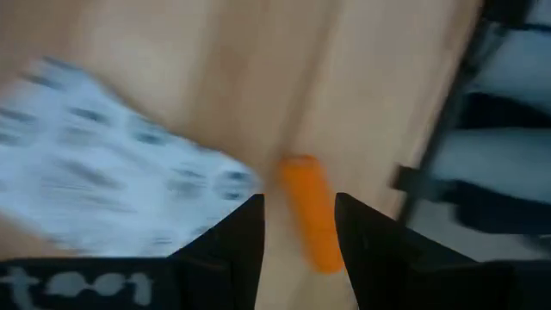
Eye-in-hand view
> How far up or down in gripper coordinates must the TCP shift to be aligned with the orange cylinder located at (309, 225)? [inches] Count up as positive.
-3.2
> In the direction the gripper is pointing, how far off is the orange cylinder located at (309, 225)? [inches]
4.3
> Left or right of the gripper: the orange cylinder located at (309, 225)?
right
